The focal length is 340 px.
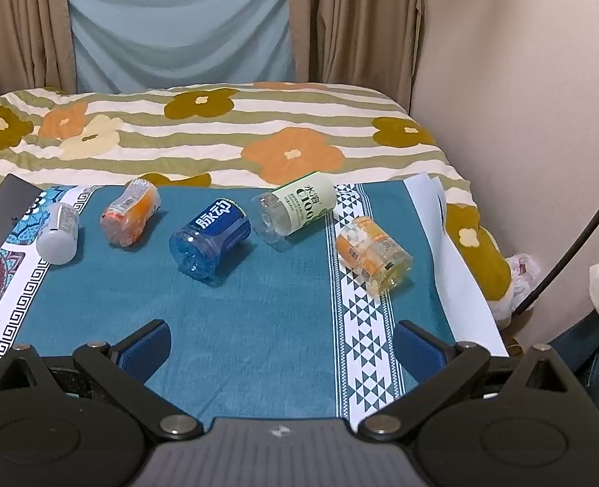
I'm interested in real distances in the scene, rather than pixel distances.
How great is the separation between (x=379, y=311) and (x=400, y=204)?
0.21 meters

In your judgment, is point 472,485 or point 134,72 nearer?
point 472,485

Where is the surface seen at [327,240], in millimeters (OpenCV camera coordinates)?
(38, -5, 461)

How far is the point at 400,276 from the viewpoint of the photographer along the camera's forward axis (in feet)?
1.29

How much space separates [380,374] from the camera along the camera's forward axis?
1.074ft

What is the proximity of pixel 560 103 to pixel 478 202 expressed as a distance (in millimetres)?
461

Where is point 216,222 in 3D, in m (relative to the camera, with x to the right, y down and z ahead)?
(-0.094, -0.024, 0.388)

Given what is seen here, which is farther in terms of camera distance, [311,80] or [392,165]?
[311,80]

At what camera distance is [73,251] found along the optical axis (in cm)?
39.7

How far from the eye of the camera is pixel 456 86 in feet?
3.44

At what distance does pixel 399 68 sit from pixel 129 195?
4.478ft

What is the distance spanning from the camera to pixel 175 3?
1.23 m

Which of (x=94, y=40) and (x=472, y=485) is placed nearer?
(x=472, y=485)

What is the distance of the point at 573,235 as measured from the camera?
2.026 ft

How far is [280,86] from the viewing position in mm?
1265

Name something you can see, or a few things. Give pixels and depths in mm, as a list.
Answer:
- patterned mat [2,280]: 367 mm

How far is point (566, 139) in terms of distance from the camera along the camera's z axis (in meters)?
0.60

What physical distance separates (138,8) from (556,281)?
187.6 centimetres
